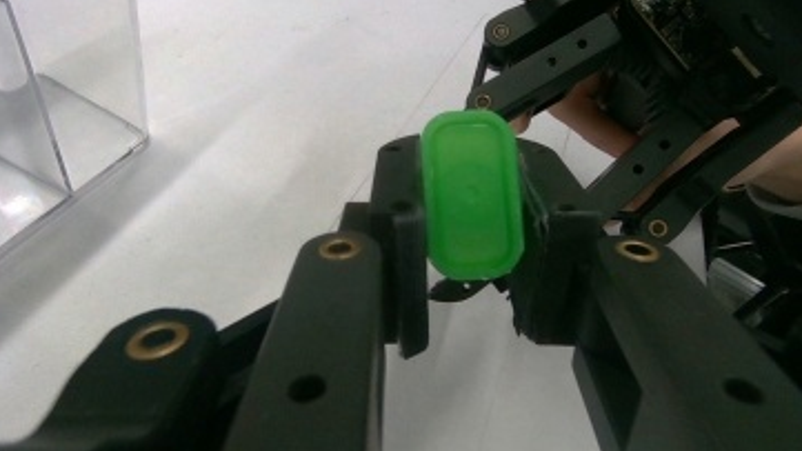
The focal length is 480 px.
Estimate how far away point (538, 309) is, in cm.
9.1
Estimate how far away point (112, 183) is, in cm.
18.7
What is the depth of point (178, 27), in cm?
25.0
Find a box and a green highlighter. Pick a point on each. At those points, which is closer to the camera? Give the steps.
Box: at (49, 81), depth ≈ 14.5 cm
Green highlighter: at (469, 143), depth ≈ 9.7 cm
Comparison: 9.7 < 14.5
Answer: green highlighter
